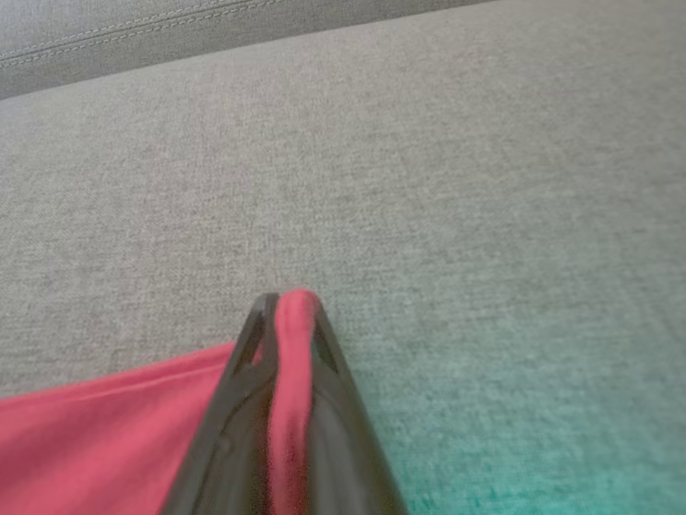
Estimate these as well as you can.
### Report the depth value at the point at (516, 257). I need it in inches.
4.4

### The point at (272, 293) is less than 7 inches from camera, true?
Yep

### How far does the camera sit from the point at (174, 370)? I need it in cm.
9.3

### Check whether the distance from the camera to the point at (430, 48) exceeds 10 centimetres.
Yep

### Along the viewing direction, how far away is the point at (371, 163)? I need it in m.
0.135

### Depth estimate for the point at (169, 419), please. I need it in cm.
8.7

